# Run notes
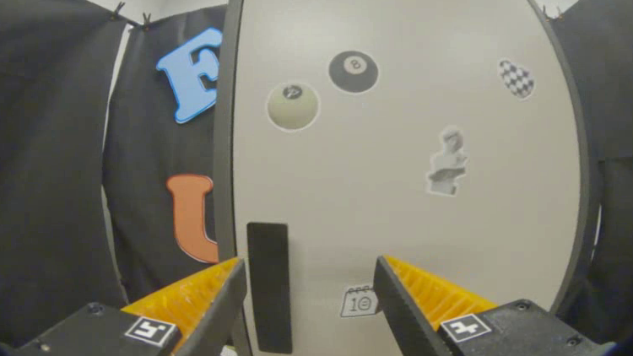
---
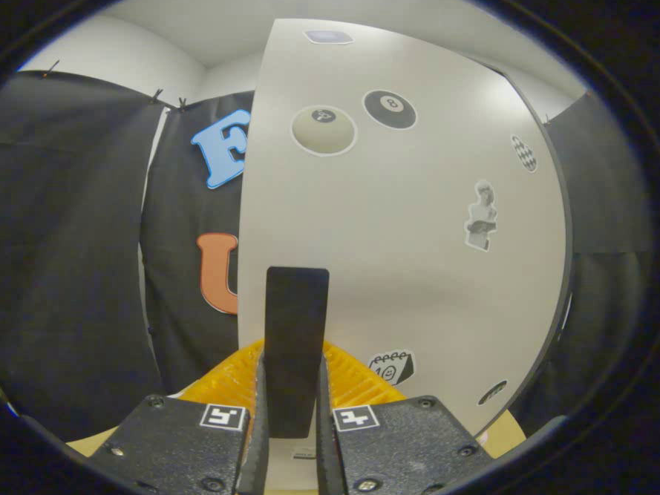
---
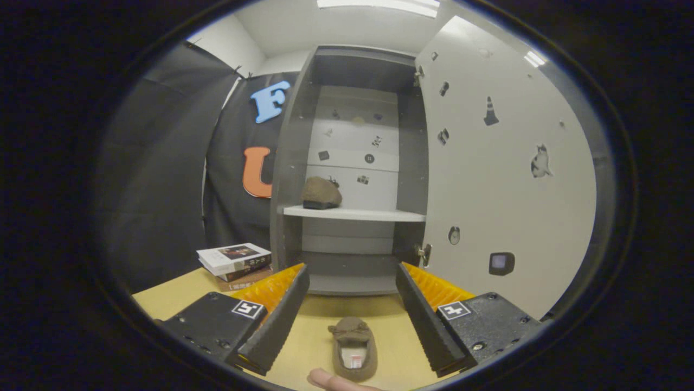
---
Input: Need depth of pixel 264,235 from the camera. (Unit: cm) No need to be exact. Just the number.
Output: 81
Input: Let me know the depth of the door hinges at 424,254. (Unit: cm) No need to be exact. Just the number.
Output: 38
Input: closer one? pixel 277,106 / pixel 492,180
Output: pixel 492,180
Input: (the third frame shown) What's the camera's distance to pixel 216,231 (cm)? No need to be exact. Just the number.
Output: 78
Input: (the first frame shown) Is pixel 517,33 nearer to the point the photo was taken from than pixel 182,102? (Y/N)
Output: Y
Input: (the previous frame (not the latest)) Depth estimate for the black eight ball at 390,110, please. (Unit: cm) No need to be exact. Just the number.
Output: 17
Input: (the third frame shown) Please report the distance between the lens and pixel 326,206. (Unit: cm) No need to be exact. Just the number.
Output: 40
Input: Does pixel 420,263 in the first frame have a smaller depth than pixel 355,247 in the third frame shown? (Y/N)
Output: Y
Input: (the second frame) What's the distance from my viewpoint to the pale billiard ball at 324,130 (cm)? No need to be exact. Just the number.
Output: 16
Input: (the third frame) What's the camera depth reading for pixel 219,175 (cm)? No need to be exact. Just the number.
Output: 79
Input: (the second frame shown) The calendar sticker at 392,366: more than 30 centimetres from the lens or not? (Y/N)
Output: N
